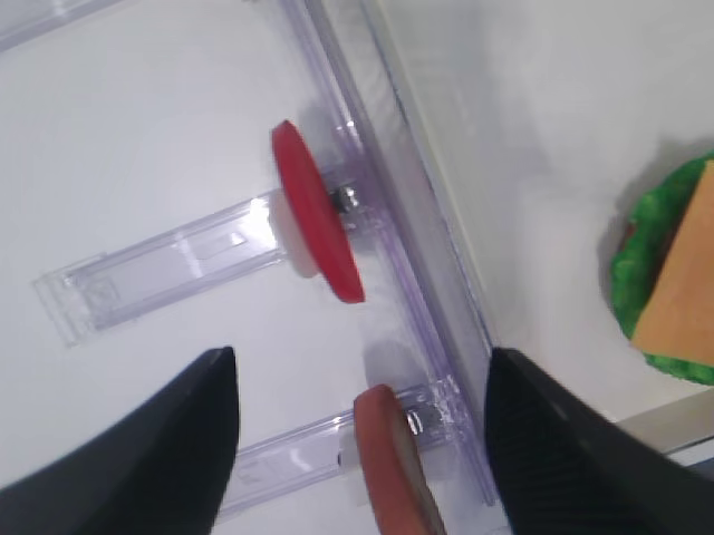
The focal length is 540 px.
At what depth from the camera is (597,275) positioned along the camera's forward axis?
0.939 ft

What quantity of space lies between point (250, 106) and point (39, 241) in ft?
0.41

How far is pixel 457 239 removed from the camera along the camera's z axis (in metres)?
0.28

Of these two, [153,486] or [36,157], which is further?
[36,157]

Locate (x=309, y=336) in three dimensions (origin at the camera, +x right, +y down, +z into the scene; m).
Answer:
(-0.026, 0.050, 0.291)

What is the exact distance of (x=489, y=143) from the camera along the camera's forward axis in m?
0.27

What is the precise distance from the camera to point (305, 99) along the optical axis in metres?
0.26

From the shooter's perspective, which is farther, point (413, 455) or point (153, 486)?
point (413, 455)

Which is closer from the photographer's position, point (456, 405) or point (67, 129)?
point (67, 129)

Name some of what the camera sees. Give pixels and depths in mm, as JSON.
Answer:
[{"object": "tomato slice", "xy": [318, 223], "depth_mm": 191}]

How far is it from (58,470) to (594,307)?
273mm

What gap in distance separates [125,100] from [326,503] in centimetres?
24.2

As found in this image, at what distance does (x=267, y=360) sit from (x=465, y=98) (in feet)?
0.56

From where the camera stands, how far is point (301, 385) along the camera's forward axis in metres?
0.30

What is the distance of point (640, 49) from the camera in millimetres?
258

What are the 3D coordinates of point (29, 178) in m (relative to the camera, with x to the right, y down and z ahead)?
(-0.160, -0.031, 0.269)

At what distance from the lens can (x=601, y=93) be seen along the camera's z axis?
0.864ft

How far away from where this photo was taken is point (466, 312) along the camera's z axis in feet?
0.95
